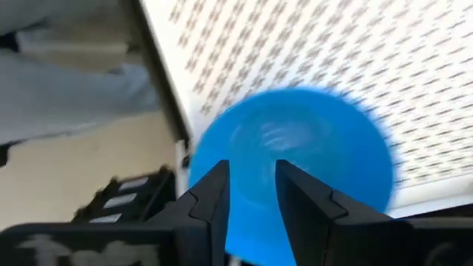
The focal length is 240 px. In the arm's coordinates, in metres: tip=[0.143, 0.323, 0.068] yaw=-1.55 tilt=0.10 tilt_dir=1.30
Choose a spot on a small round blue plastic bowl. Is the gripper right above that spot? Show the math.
Small round blue plastic bowl: pixel (296, 125)
Spot straight below the gripper: (259, 130)
Offset right in the image ≈ 0.025 m
Offset up in the image ≈ 0.004 m
Image right, in the arm's axes = (cos(yaw), sin(yaw)) = (cos(-1.55), sin(-1.55)) = (0.021, -1.000)
Image up, in the arm's axes = (-sin(yaw), cos(yaw)) = (1.000, 0.021)
Move = offset right × image right + offset up × image up = 0.025 × (0.021, -1.000) + 0.004 × (1.000, 0.021) = (0.005, -0.025) m
New position = tip + move = (0.143, 0.323) + (0.005, -0.025) = (0.148, 0.298) m
Length of the move = √(0.005² + (-0.025)²) = 0.025 m
Lined up (within 0.02 m)? 0.025 ≥ 0.02, so no
